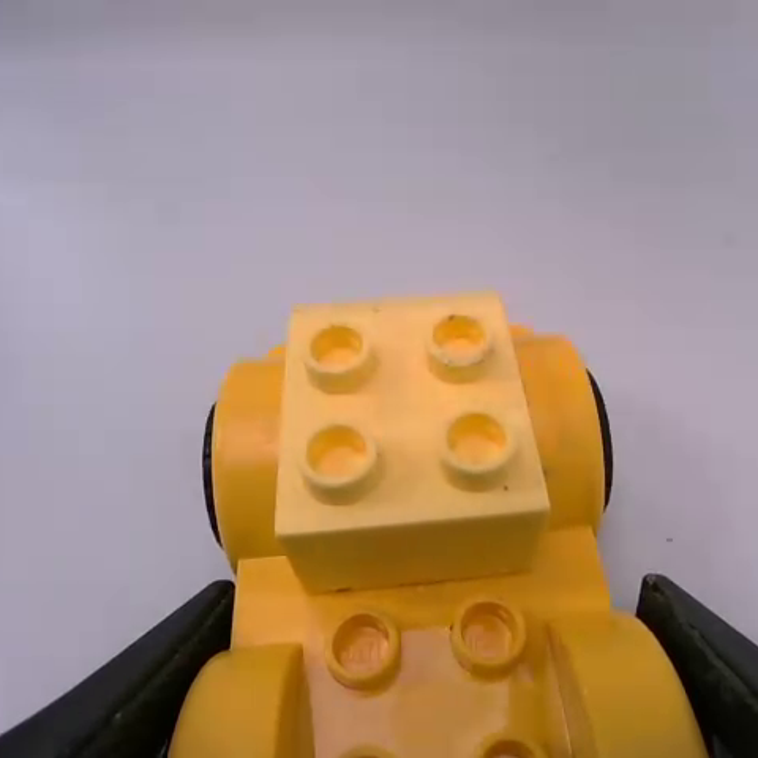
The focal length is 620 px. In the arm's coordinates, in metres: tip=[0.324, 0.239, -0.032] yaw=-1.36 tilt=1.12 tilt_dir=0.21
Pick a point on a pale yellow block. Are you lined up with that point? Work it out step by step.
Pale yellow block: at (408, 425)
Going straight down, the gripper lands at: (439, 613)
Error right in the picture ≈ -0.004 m
Error up in the picture ≈ 0.010 m
Picture right, in the arm's axes = (cos(yaw), sin(yaw)) = (cos(-1.36), sin(-1.36)) = (0.209, -0.978)
Picture up, in the arm's axes = (-sin(yaw), cos(yaw)) = (0.978, 0.209)
Move = error right · picture right + error up · picture up = -0.004 · (0.209, -0.978) + 0.010 · (0.978, 0.209) = (0.009, 0.006) m
Goal = tip + move = (0.324, 0.239) + (0.009, 0.006) = (0.333, 0.245) m
Distance to move = √(0.009² + 0.006²) = 0.011 m
Lined up (within 0.02 m)? 0.011 < 0.02, so yes
